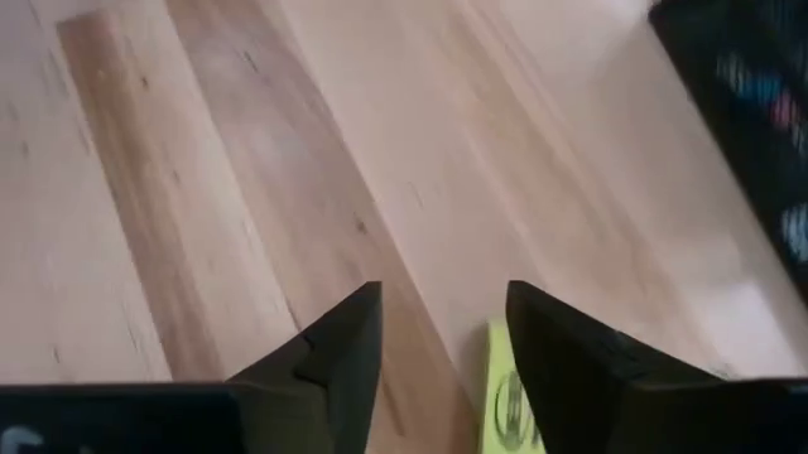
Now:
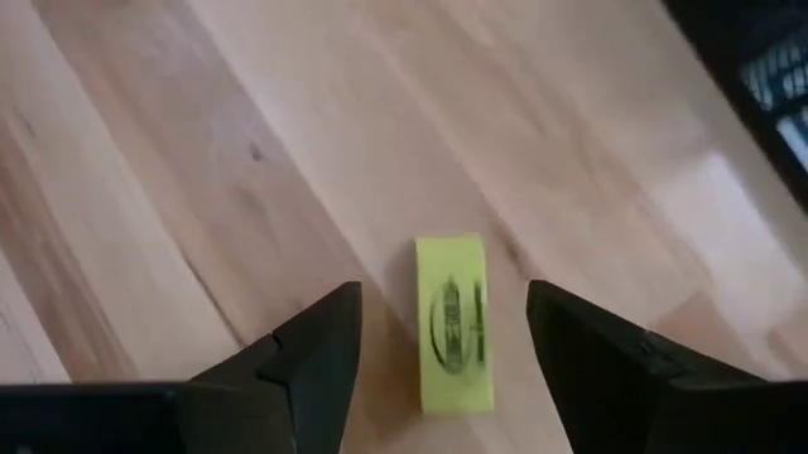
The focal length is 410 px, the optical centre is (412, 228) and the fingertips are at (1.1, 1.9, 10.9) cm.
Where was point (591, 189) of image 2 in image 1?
[639, 295]
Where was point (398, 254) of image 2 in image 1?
[471, 334]
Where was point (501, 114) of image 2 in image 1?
[571, 222]
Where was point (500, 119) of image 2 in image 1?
[570, 226]
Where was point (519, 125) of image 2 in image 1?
[585, 233]
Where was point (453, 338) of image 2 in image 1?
[513, 420]
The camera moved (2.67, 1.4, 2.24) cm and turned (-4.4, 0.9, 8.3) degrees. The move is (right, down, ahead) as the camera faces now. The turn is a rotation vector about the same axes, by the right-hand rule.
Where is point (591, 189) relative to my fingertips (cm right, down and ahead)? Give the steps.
In image 1: (639, 295)
Lens distortion: small
Without the rotation = (639, 295) rotated by (4.4, -0.9, -8.3) degrees = (634, 230)
Parallax in x = 634 - 591 = 43 px
Pixels from centre = 634 - 412 = 222 px
Depth = (focal length · move right - pixels from centre · move ahead) / parallax = (410 · 2.67 - 222 · 2.24) / 43 = (1094.7 - 497.28) / 43 = 597.42 / 43 = 13.9 cm
Right of the camera = (x - centre x) · depth / focal length = (591 - 412) · 13.9 / 410 = 6.1 cm
Down from the camera = (y - centre y) · depth / focal length = (189 - 228) · 13.9 / 410 = -1.3 cm
From the fingertips = (right, down, depth) - fingertips = (6.1, -1.3, 13.9) - (1.1, 1.9, 10.9) = (5.0, -3.2, 3.0) cm
Between the fingers? no
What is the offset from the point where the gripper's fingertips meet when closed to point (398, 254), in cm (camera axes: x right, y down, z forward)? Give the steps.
In image 1: (471, 334)
Lens distortion: small
Without the rotation = (471, 334) rotated by (4.4, -0.9, -8.3) degrees = (476, 292)
Parallax in x = 476 - 398 = 78 px
Pixels from centre = 476 - 412 = 64 px
Depth = (focal length · move right - pixels from centre · move ahead) / parallax = (410 · 2.67 - 64 · 2.24) / 78 = (1094.7 - 143.36) / 78 = 951.34 / 78 = 12.2 cm
Right of the camera = (x - centre x) · depth / focal length = (398 - 412) · 12.2 / 410 = -0.4 cm
Down from the camera = (y - centre y) · depth / focal length = (254 - 228) · 12.2 / 410 = 0.8 cm
From the fingertips = (right, down, depth) - fingertips = (-0.4, 0.8, 12.2) - (1.1, 1.9, 10.9) = (-1.5, -1.1, 1.3) cm
Between the fingers? maybe
